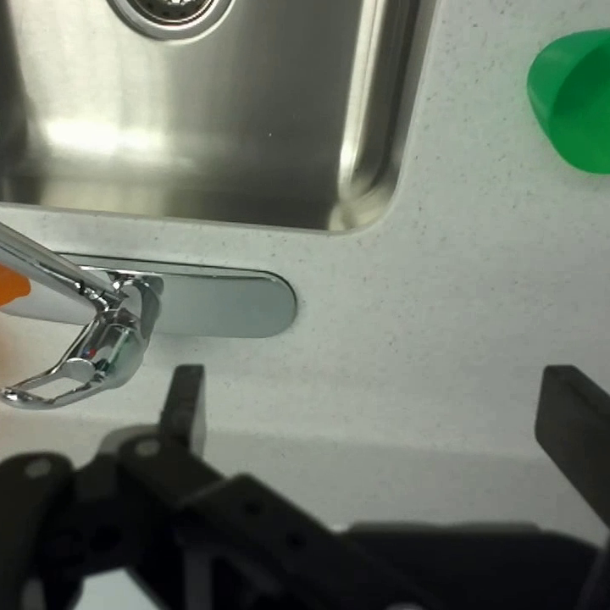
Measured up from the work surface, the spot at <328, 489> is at six centimetres.
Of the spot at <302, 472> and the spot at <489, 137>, the spot at <302, 472> is higher.
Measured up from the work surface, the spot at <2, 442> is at four centimetres.
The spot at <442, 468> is two centimetres above the work surface.
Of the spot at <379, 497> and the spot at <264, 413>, the spot at <379, 497> is higher.
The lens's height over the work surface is forty-three centimetres.
